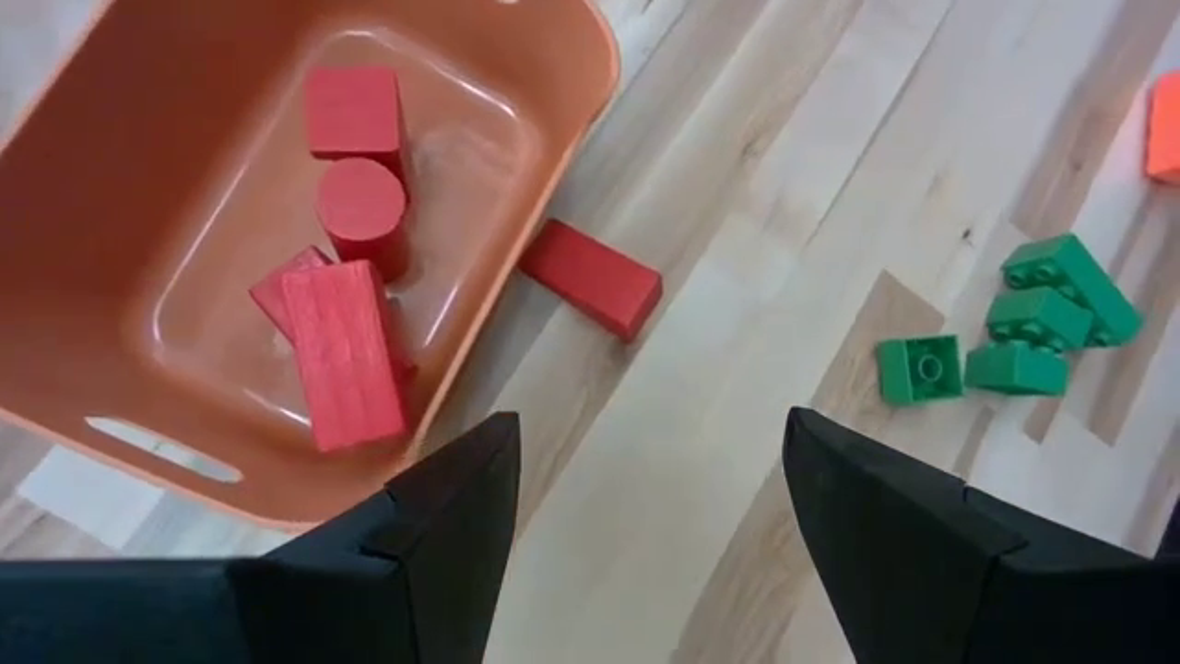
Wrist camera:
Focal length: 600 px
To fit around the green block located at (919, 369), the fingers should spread 38 millimetres.
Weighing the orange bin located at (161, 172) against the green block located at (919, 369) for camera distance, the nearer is the orange bin.
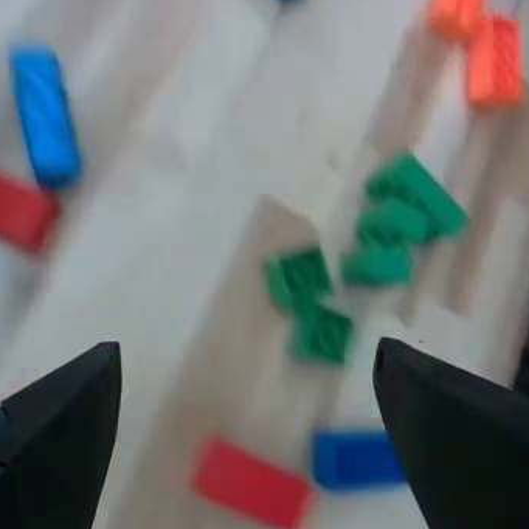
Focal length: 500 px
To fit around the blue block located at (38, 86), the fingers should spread 23 millimetres.
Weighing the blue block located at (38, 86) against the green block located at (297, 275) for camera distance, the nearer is the blue block.
